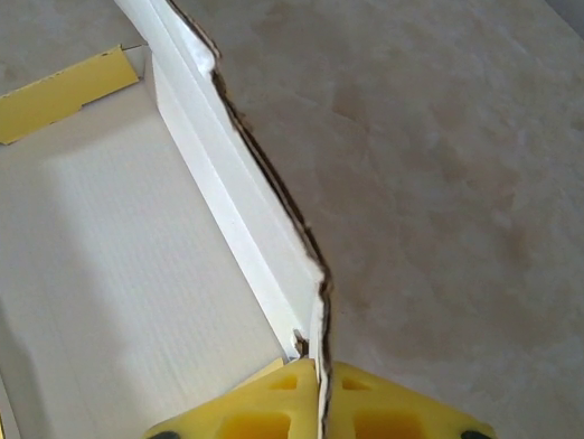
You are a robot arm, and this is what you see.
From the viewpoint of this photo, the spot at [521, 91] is 36.6 centimetres away.
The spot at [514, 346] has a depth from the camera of 29.2 centimetres.
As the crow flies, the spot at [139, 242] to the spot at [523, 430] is 26.7 centimetres.
